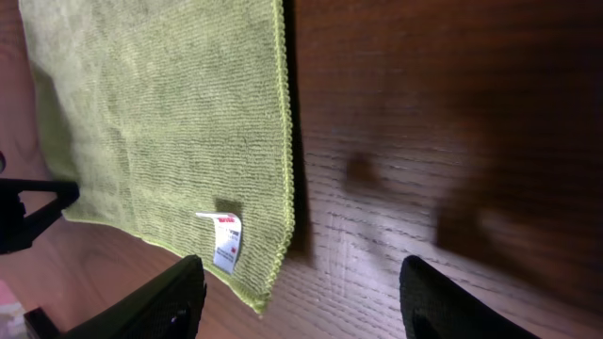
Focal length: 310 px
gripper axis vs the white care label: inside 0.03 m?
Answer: no
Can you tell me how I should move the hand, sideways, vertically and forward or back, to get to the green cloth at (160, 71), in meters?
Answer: 0.080 to the left, 0.049 up, 0.110 forward
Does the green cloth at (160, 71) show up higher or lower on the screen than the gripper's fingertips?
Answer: higher
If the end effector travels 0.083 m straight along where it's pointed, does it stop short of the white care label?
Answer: no
